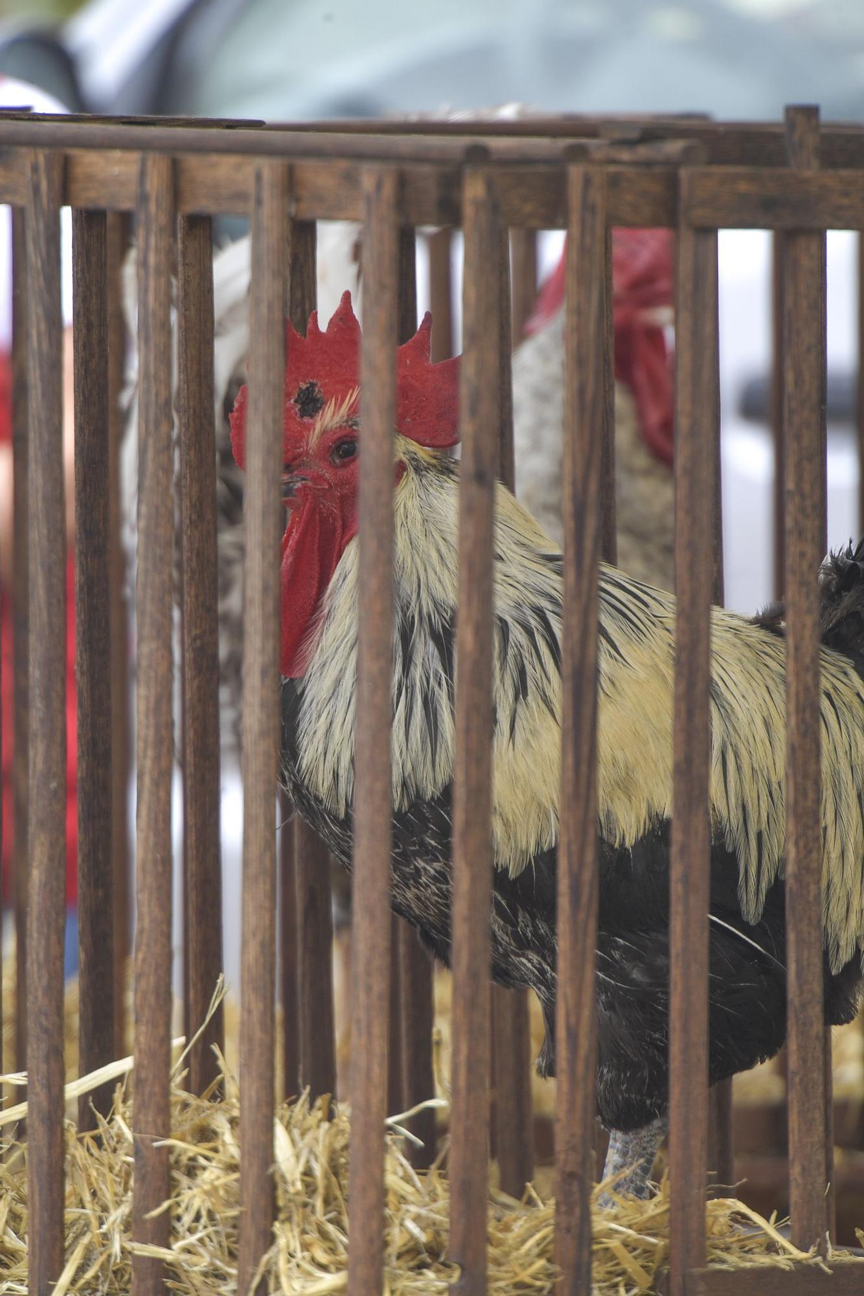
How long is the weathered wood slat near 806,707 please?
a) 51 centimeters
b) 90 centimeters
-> a
